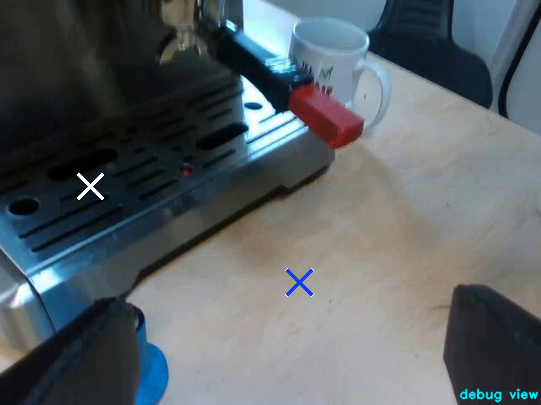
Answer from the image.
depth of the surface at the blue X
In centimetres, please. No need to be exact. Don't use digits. Forty-one centimetres
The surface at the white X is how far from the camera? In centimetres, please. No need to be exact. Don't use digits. Thirty-seven centimetres
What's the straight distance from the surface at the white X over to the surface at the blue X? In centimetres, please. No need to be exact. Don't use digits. Seventeen centimetres
